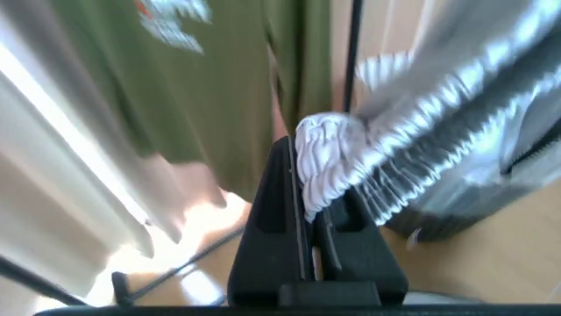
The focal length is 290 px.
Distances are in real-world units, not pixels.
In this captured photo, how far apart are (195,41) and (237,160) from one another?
0.677 feet

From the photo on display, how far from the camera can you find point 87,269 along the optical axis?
80.1cm

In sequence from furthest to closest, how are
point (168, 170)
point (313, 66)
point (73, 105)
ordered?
point (168, 170) → point (73, 105) → point (313, 66)

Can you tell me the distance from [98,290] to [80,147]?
0.52 meters

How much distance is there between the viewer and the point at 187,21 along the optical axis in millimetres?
334

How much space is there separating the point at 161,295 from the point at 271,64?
2.682 feet

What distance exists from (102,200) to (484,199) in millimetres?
908

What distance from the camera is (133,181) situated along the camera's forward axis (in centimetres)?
69.0

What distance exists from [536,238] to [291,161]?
1.14 metres

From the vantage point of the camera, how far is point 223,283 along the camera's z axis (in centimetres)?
85.9

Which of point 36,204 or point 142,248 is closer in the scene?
point 36,204

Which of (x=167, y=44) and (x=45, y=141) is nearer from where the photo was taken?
(x=167, y=44)

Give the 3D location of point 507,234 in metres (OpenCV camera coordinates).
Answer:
(0.717, 0.247, 0.882)

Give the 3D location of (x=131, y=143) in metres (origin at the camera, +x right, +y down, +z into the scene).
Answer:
(-0.318, -0.026, 0.625)

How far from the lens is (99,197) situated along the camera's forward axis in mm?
671

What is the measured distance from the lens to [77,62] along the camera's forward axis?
484mm

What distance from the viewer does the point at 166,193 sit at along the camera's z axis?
80.0 centimetres

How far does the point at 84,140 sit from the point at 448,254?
995mm

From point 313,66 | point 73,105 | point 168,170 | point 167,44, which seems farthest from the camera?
point 168,170

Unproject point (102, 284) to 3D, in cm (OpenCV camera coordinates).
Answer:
(-52.3, 39.0, 85.7)

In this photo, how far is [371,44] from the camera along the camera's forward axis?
3.084ft

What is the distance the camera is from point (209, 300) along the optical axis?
0.84 meters
